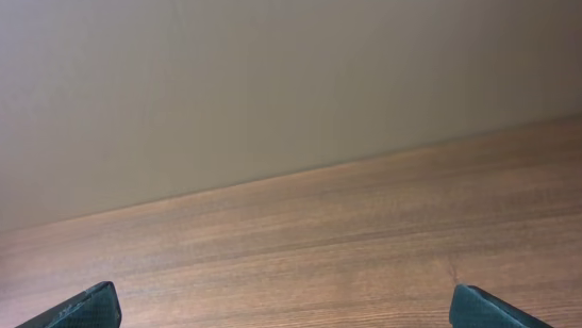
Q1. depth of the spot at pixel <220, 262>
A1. 448mm

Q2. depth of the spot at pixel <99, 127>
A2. 632mm

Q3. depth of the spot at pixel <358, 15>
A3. 514mm

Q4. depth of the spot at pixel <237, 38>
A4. 542mm

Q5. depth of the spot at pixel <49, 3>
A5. 541mm

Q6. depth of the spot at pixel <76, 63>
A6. 580mm

